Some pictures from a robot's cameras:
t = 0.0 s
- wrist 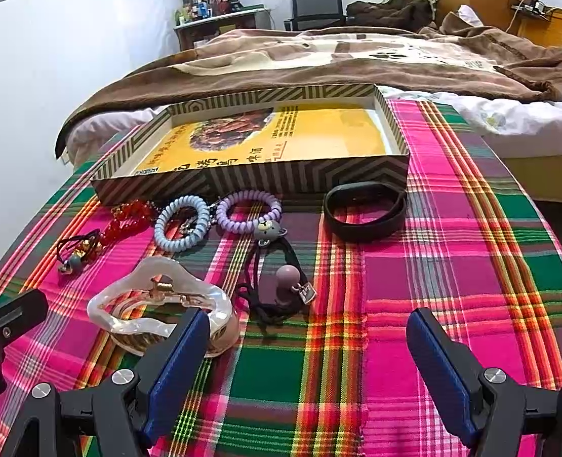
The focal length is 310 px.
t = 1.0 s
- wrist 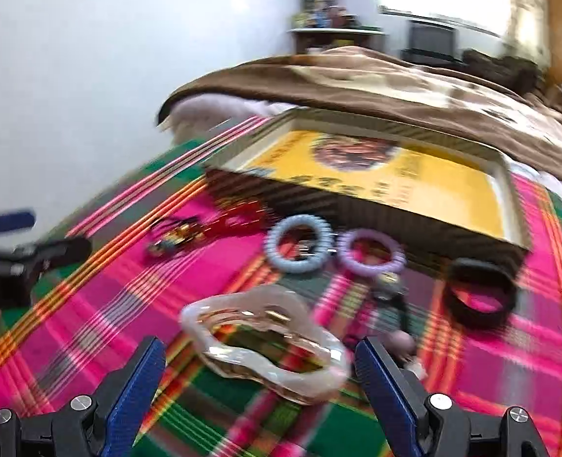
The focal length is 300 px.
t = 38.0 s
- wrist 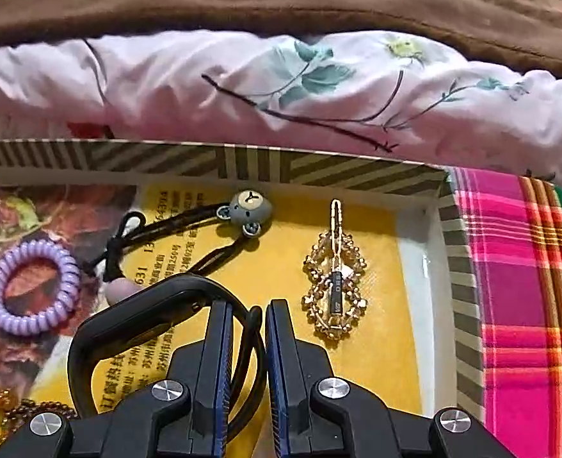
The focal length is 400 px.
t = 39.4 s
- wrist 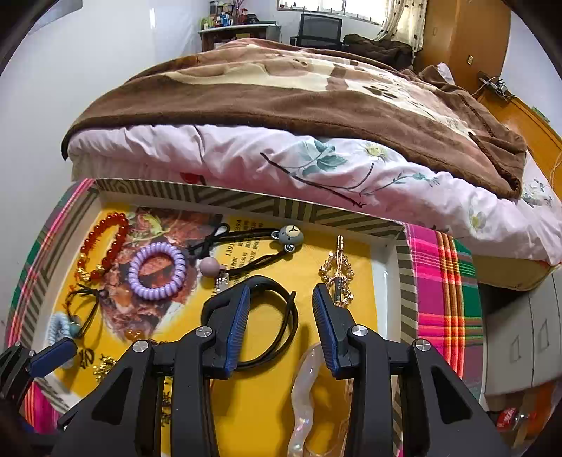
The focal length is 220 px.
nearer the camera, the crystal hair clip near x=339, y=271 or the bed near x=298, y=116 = the crystal hair clip
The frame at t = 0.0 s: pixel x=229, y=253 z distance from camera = 229 mm
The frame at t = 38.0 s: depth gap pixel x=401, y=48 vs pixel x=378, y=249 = 176 mm
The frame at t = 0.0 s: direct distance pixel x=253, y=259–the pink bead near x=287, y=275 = 40 mm
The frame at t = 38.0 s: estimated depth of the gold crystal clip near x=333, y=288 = 161 mm
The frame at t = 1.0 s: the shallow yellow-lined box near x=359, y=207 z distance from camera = 240 mm
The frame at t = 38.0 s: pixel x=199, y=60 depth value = 353 mm
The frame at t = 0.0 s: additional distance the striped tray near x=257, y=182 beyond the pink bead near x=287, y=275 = 79 mm
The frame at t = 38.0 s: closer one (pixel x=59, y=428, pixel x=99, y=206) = pixel x=59, y=428
